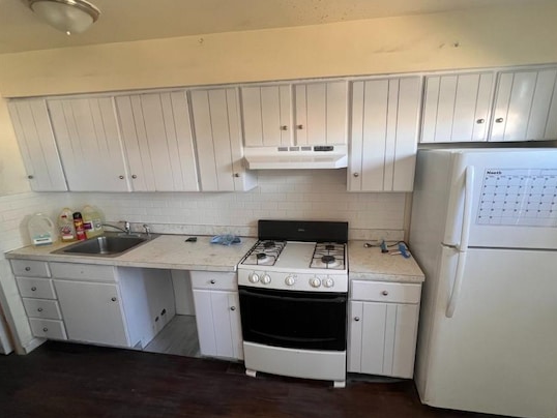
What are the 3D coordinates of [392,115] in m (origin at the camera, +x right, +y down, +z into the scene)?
(0.77, -0.62, 1.72)

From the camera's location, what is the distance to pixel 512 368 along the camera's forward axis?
141cm

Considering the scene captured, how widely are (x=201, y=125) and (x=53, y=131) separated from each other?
132cm

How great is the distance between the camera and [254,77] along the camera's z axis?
185 centimetres

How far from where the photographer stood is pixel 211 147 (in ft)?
6.76

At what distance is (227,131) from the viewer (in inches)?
78.9

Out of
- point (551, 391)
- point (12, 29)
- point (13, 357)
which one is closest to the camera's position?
point (551, 391)

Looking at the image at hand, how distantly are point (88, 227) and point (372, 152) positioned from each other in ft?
8.71

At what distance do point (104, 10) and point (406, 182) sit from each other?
2115mm

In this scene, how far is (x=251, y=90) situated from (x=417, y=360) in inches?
87.5

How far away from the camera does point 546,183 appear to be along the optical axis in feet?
3.90

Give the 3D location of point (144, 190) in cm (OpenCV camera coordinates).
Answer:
(-112, -15, 230)

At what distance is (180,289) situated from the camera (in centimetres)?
281

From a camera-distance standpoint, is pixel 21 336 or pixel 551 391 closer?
pixel 551 391

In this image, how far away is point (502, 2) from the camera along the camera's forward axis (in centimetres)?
144

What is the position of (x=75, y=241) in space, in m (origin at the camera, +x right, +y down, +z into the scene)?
(-1.86, 0.30, 2.56)

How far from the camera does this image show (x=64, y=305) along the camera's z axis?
7.58 feet

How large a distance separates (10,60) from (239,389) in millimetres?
3071

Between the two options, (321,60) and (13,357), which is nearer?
(321,60)

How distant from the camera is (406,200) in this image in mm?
2063

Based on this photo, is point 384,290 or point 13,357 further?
point 13,357

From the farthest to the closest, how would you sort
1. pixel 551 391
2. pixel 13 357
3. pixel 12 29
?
pixel 13 357
pixel 12 29
pixel 551 391

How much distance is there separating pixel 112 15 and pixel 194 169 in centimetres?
101
